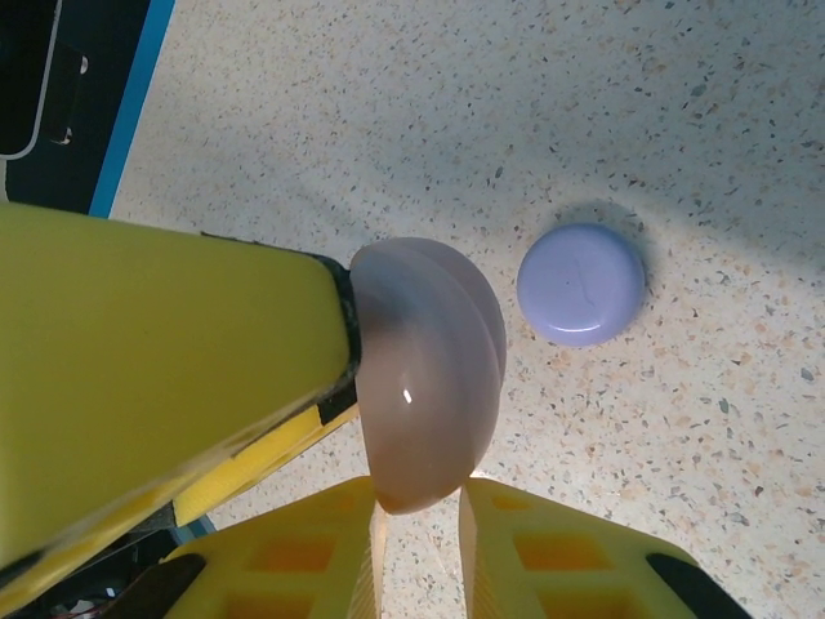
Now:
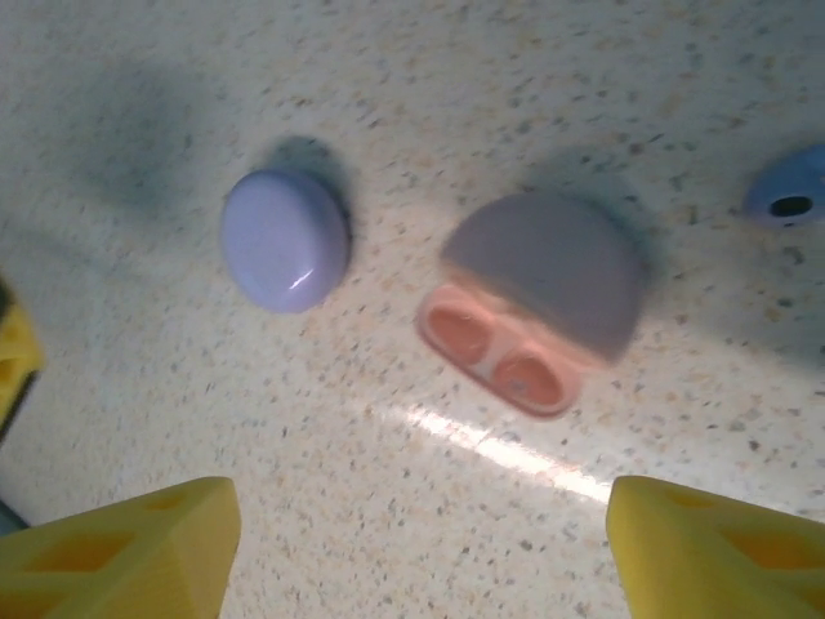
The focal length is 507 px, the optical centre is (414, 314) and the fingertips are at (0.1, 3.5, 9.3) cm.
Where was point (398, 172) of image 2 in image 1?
[713, 268]
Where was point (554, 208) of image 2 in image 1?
out of view
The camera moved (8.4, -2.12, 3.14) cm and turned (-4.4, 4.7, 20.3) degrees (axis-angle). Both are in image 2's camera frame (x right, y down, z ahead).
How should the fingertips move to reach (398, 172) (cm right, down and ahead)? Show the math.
Match in image 1: (713, 268)
Lens distortion: small
Without the rotation = (713, 268) rotated by (4.4, -4.7, -20.3) degrees = (625, 140)
Disparity in x = 625 - 398 = 227 px
Pixels from centre = 625 - 414 = 211 px
Depth = (focal length * move right - pixels from centre * move ahead) / disparity = (507 * 8.4 - 211 * 3.14) / 227 = (4258.8 - 662.54) / 227 = 3596.26 / 227 = 15.8 cm
Right of the camera = (x - centre x) * depth / focal length = (398 - 414) * 15.8 / 507 = -0.5 cm
Down from the camera = (y - centre y) * depth / focal length = (172 - 314) * 15.8 / 507 = -4.4 cm
From the fingertips = (right, down, depth) - fingertips = (-0.5, -4.4, 15.8) - (0.1, 3.5, 9.3) = (-0.6, -7.9, 6.5) cm
Between the fingers? no
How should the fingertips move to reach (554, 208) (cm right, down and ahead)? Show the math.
Match in image 1: out of view, so can't triangulate
Depth: about 12.7 cm
Right of the camera = (x - centre x) * depth / focal length = (554 - 414) * 12.7 / 507 = 3.5 cm
Down from the camera = (y - centre y) * depth / focal length = (208 - 314) * 12.7 / 507 = -2.7 cm
From the fingertips = (right, down, depth) - fingertips = (3.5, -2.7, 12.7) - (0.1, 3.5, 9.3) = (3.4, -6.2, 3.4) cm
Between the fingers? no
